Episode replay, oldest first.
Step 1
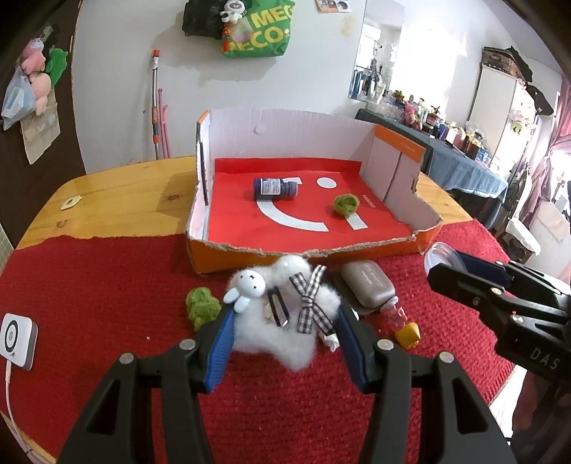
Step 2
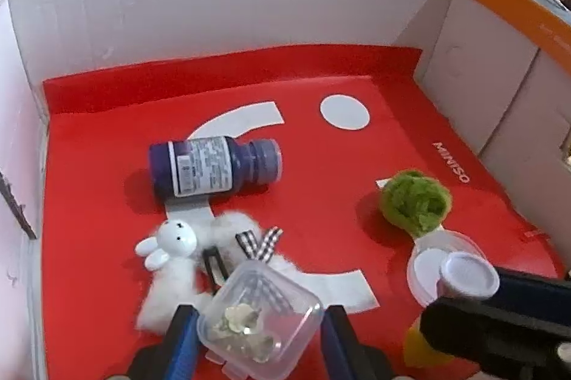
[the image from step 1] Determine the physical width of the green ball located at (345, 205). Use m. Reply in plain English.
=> Probably around 0.031m.
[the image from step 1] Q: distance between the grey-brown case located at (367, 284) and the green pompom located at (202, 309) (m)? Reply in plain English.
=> About 0.132m.
